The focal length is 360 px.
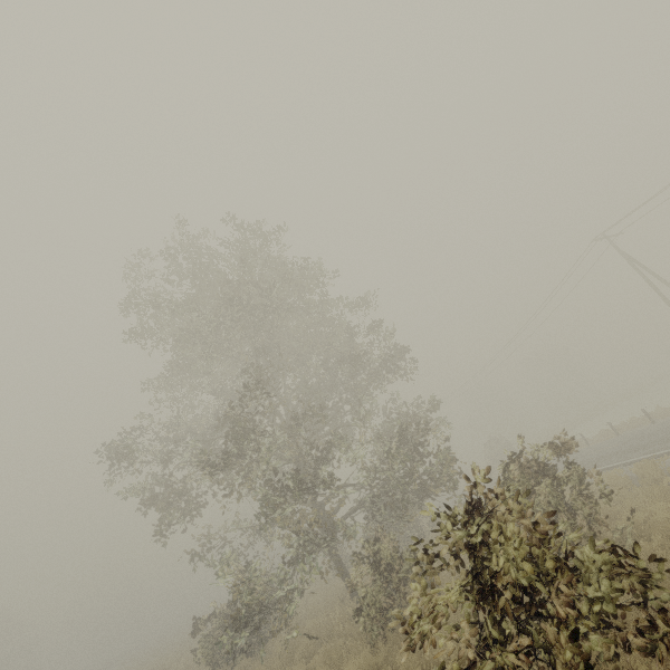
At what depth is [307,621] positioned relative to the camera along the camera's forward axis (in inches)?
619

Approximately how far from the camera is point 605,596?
3.49 metres

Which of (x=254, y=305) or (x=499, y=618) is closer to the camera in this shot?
(x=499, y=618)

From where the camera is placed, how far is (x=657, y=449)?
14886 millimetres

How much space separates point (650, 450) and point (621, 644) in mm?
15855

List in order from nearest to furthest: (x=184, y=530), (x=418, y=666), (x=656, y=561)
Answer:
(x=656, y=561)
(x=418, y=666)
(x=184, y=530)

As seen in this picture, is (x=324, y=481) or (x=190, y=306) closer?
(x=324, y=481)

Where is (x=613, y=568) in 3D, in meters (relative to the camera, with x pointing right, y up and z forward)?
(2.95, -2.48, 3.70)

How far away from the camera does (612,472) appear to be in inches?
546

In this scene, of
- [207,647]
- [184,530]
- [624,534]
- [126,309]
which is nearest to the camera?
[624,534]

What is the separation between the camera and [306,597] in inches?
821

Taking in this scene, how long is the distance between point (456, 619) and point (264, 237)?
15891 millimetres

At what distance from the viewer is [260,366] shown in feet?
49.2

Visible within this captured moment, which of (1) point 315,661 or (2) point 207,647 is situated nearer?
(1) point 315,661

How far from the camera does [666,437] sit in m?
15.8

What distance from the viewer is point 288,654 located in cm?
1199

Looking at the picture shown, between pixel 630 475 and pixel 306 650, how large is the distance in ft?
45.5

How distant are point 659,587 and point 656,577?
160 millimetres

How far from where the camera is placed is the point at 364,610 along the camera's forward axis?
10.00 meters

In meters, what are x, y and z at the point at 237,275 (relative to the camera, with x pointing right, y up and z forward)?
(-4.45, 2.68, 16.32)
